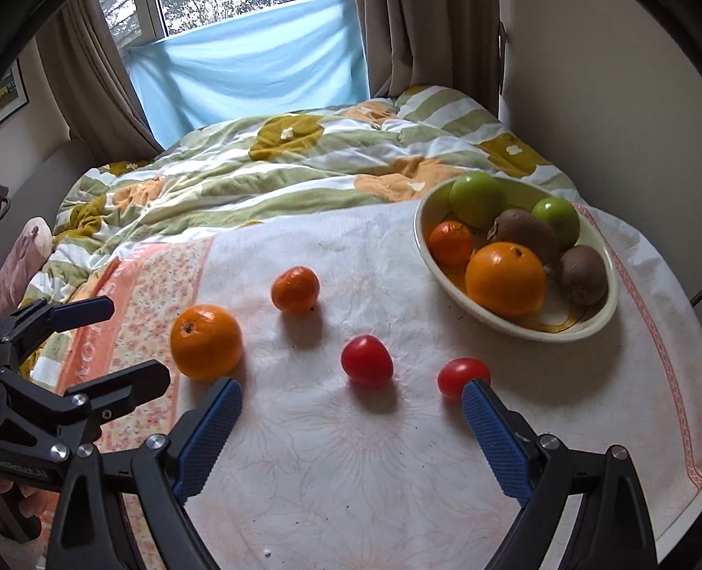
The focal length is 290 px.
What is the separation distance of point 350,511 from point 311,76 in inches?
59.16

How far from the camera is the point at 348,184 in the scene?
0.633m

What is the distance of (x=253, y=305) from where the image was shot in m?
0.234

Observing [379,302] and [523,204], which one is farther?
[523,204]

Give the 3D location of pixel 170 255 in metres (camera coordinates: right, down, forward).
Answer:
(-0.219, -0.039, 0.297)

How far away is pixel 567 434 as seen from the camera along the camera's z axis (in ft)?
0.447

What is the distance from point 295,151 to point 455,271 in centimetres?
68.2

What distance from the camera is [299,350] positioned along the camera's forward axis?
20.4 centimetres

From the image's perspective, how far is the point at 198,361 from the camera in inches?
6.66

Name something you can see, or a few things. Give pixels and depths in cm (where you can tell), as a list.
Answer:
- table cloth (374, 474): 14.5 cm
- cream bowl (597, 324)

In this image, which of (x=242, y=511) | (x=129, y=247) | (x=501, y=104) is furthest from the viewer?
(x=501, y=104)

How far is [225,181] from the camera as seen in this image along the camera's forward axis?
0.697m

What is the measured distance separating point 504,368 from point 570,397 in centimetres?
6.2

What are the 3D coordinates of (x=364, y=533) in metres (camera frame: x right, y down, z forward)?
(0.008, 0.145, 0.120)

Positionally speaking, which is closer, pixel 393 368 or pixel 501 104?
pixel 393 368

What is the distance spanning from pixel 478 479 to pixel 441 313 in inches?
4.90

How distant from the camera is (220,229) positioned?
24.55 inches

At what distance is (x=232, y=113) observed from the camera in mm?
1161
